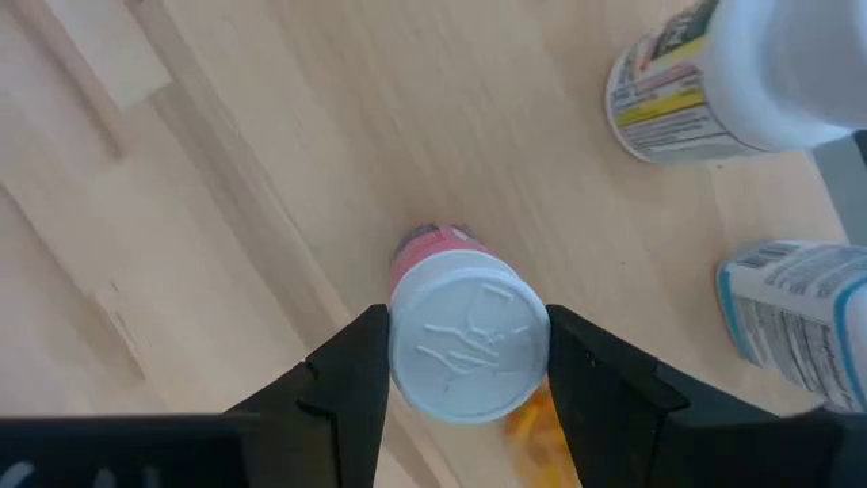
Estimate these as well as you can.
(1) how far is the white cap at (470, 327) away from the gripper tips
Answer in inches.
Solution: 0.5 in
